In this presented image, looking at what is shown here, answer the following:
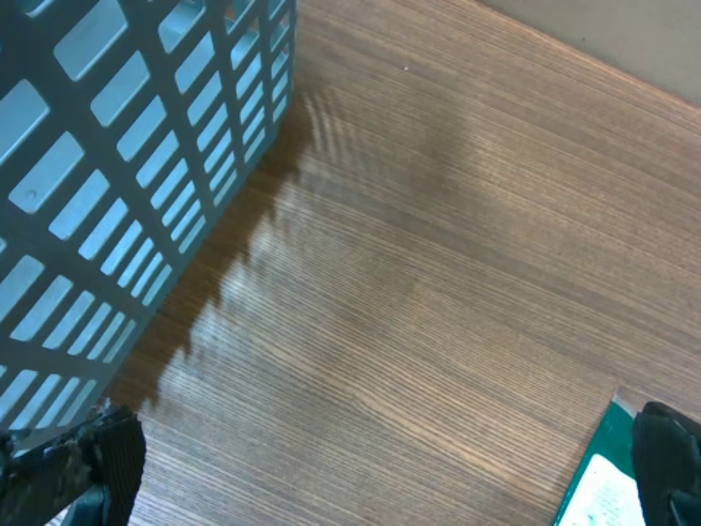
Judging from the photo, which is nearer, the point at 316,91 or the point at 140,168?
the point at 140,168

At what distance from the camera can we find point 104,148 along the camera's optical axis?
175mm

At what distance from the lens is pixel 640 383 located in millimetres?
323

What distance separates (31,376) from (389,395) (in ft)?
0.646

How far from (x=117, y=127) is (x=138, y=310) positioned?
0.413 feet

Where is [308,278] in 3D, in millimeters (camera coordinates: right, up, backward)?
(-29, -11, -343)

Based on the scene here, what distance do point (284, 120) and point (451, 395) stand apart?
0.820 feet

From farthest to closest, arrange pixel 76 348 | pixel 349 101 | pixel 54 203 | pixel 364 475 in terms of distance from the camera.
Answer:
pixel 349 101 > pixel 364 475 > pixel 76 348 > pixel 54 203

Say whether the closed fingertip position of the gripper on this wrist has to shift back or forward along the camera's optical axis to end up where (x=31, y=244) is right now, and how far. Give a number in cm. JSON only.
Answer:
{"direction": "forward", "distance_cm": 6.9}

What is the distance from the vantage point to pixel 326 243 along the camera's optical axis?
0.353m

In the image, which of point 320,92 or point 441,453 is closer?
point 441,453

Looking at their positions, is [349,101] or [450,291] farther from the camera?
[349,101]

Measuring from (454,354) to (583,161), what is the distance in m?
0.205

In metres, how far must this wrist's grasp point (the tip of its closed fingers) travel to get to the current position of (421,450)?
0.230

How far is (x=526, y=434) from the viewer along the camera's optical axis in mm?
309

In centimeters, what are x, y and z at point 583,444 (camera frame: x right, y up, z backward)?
(15.9, -12.4, -30.8)

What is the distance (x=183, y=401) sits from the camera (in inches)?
12.25

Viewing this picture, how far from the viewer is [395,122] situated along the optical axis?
0.394 meters

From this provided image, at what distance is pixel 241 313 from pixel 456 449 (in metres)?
0.170

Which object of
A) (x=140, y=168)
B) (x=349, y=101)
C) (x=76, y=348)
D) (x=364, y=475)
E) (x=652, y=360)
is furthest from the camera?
(x=349, y=101)

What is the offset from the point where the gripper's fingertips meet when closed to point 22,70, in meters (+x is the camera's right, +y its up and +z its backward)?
(-0.093, 0.084, -0.036)

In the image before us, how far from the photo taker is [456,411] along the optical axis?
0.313 metres

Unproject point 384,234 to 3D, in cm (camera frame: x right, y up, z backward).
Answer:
(2.7, 2.1, -35.7)

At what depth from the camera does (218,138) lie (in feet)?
0.842

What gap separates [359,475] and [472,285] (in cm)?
15.2

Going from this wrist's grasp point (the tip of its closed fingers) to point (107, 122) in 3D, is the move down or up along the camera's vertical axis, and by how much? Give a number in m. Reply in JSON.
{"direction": "up", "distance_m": 0.082}

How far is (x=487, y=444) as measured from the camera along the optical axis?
1.005 ft
